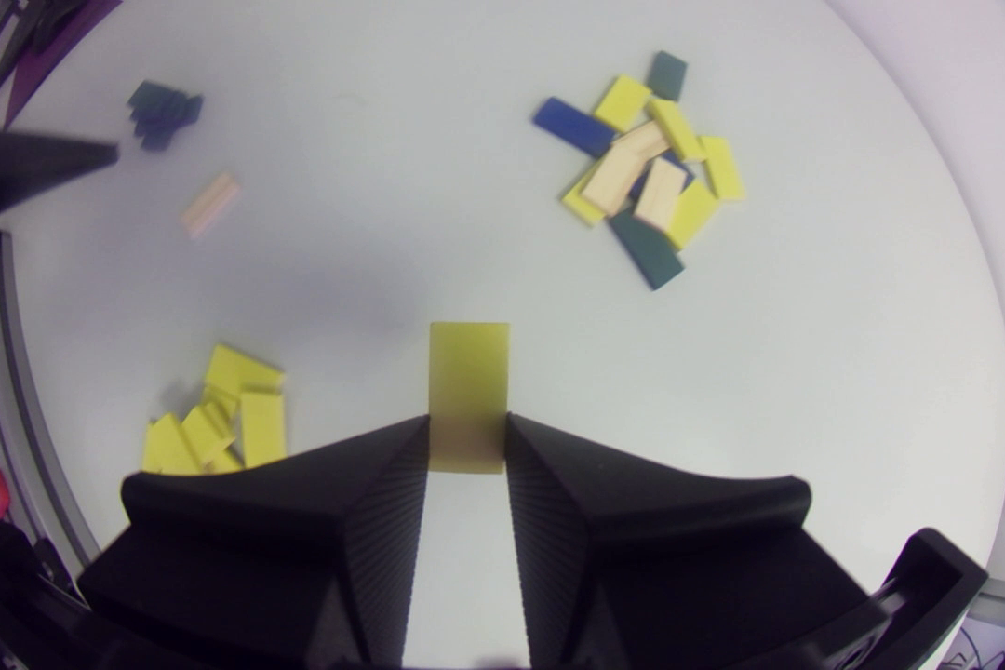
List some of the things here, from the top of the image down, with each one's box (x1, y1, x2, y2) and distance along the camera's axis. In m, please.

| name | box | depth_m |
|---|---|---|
| dark green block | [647, 51, 687, 100] | 0.217 |
| blue block | [533, 97, 614, 158] | 0.208 |
| light wooden block | [612, 120, 671, 161] | 0.209 |
| light wooden block | [582, 147, 646, 217] | 0.197 |
| light wooden block | [634, 158, 687, 232] | 0.196 |
| light wooden block | [181, 172, 240, 239] | 0.200 |
| dark green block | [610, 207, 684, 290] | 0.196 |

